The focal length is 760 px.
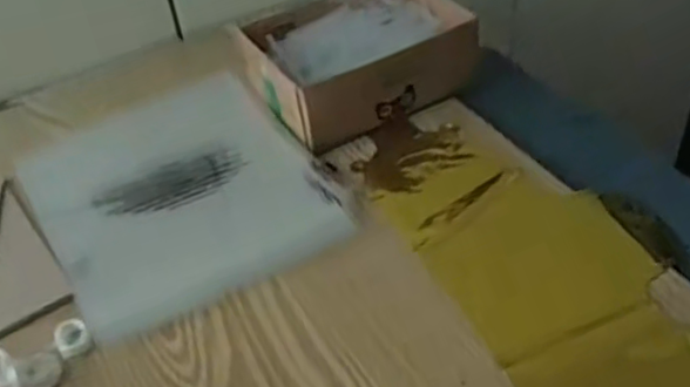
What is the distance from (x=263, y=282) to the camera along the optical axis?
56.2cm

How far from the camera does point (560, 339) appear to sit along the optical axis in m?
0.484

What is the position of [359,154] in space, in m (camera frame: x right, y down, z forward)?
(0.013, -0.034, 0.658)

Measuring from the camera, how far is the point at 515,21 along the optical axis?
1.018 m

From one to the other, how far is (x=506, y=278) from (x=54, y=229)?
1.147 feet

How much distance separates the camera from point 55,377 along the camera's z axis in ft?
1.663

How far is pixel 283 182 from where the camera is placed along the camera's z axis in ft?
2.045

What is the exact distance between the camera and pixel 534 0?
99.9 centimetres

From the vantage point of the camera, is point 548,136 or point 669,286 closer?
point 669,286

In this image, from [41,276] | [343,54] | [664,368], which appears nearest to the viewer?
[664,368]

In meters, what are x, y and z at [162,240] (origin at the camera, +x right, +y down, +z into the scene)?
(-0.140, 0.037, 0.593)

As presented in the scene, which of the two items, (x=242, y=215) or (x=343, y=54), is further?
(x=343, y=54)

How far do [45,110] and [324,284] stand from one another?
1.206 ft

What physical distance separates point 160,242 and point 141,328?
0.261 ft

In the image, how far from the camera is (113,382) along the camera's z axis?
1.657 ft

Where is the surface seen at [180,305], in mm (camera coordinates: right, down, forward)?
(-118, 81, 552)

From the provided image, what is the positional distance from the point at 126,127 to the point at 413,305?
32.0 cm

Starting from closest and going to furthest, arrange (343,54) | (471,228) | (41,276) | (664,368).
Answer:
1. (664,368)
2. (471,228)
3. (41,276)
4. (343,54)

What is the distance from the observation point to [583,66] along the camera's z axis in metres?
0.987

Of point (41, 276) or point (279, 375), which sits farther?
point (41, 276)

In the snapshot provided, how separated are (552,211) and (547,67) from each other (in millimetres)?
577

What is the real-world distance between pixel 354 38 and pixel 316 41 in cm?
3.6

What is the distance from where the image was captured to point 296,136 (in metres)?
0.653
